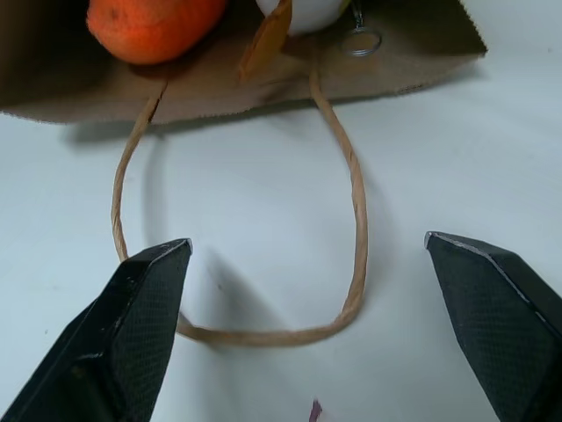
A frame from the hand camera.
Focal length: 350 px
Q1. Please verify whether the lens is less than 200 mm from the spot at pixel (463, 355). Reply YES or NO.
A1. YES

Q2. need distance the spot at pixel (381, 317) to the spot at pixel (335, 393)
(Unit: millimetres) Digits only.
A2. 24

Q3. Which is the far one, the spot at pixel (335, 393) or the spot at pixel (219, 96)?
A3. spot at pixel (219, 96)

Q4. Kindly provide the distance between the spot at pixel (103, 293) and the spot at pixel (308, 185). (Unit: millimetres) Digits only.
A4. 80

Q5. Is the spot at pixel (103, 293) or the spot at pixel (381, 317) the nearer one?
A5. spot at pixel (103, 293)

